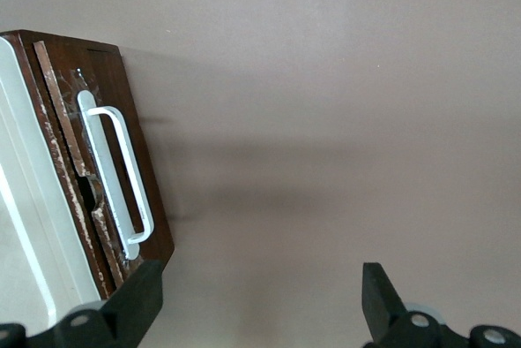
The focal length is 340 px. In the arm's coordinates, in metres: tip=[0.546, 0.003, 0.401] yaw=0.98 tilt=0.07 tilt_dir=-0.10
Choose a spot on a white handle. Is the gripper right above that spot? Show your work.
White handle: pixel (91, 111)
Spot straight below the gripper: (267, 116)
Offset right in the picture ≈ -0.196 m
Offset up in the picture ≈ 0.034 m
Picture right, in the arm's axes = (cos(yaw), sin(yaw)) = (cos(0.98), sin(0.98)) = (0.557, 0.830)
Picture up, in the arm's axes = (-sin(yaw), cos(yaw)) = (-0.830, 0.557)
Move = offset right · picture right + offset up · picture up = -0.196 · (0.557, 0.830) + 0.034 · (-0.830, 0.557) = (-0.137, -0.144) m
New position = tip + move = (0.546, 0.003) + (-0.137, -0.144) = (0.409, -0.141) m
Distance to move = √((-0.137)² + (-0.144)²) = 0.199 m
Lined up (within 0.02 m)? 0.199 ≥ 0.02, so no
